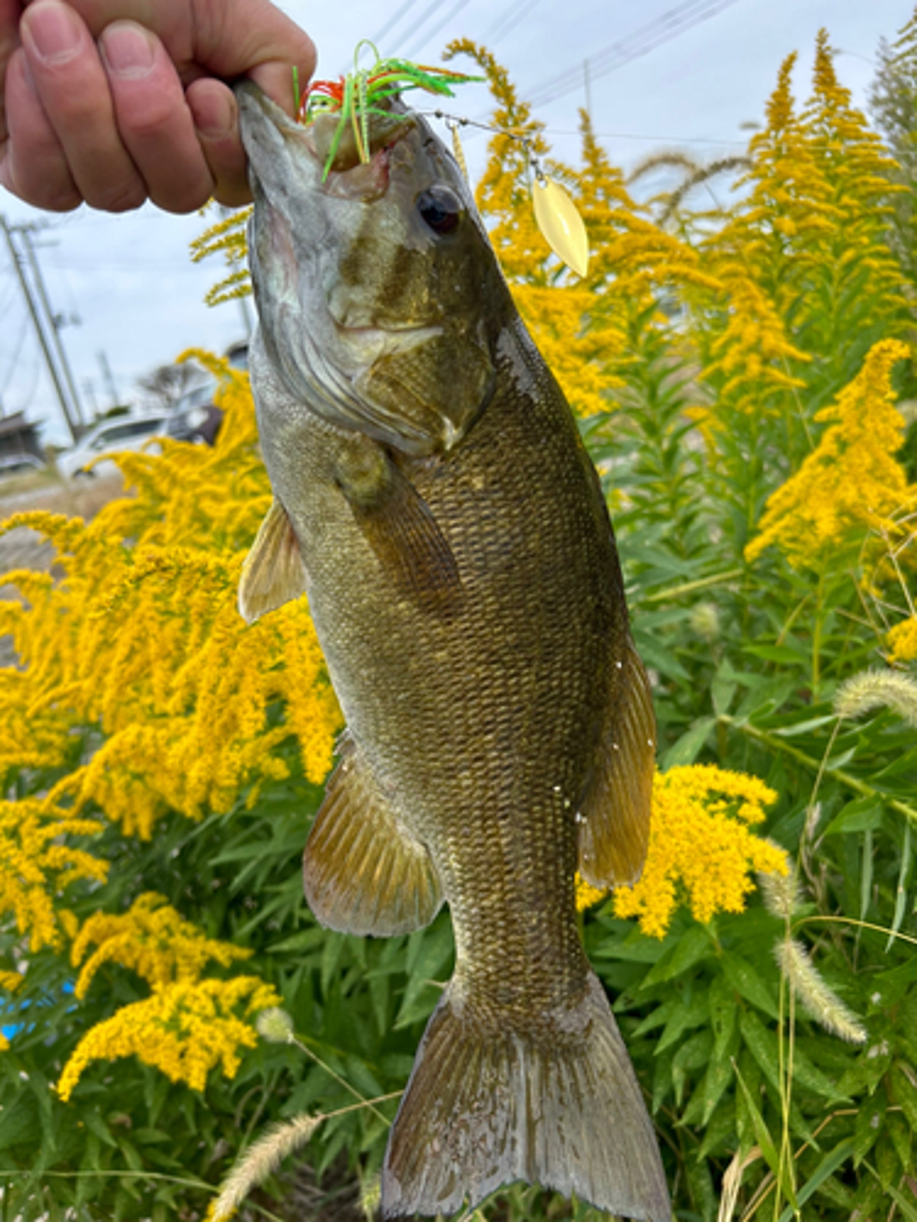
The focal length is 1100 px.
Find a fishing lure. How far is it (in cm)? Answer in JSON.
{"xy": [436, 81], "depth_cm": 30.7}
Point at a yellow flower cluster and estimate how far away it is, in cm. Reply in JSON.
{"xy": [177, 1032], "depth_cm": 49.4}
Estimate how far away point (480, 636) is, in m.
0.345
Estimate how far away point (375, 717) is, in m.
0.359
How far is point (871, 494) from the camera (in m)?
0.511
